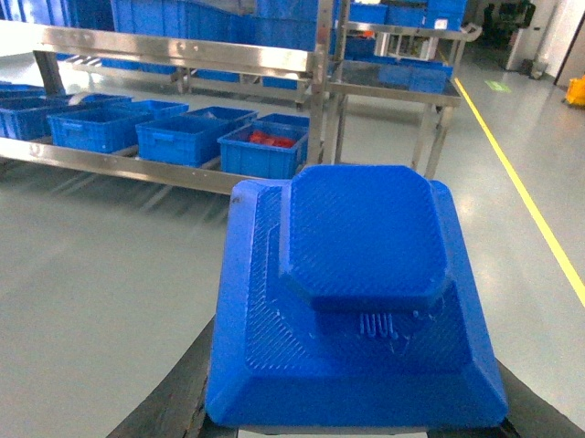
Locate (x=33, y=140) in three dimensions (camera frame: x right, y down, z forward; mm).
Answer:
(-1365, -450, 1876)

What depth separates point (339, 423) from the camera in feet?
0.214

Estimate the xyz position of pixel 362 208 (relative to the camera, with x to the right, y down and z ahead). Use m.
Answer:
(0.011, -0.003, 0.066)

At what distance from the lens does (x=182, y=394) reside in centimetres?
6.6

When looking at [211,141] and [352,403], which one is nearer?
[352,403]

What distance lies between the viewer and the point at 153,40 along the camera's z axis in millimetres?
1422

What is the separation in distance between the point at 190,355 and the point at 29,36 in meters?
1.976

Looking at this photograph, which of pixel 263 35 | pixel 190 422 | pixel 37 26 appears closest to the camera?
pixel 190 422

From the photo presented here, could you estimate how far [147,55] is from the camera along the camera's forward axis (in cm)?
145.7

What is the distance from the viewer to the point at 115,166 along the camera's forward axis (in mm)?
1780

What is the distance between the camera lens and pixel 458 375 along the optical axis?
0.200 feet

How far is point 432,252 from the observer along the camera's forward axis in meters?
0.061

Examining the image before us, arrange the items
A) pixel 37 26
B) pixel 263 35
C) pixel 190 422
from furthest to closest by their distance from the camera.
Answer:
1. pixel 263 35
2. pixel 37 26
3. pixel 190 422

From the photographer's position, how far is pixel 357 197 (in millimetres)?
67

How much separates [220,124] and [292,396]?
7.049 feet

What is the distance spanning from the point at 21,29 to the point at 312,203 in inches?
79.04

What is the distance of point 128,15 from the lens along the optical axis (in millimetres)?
1469

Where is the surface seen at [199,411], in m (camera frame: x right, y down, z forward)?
(-0.017, 0.031, 0.062)

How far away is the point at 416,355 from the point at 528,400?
2.8cm

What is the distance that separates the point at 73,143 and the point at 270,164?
990mm

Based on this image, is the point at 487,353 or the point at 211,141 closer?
the point at 487,353
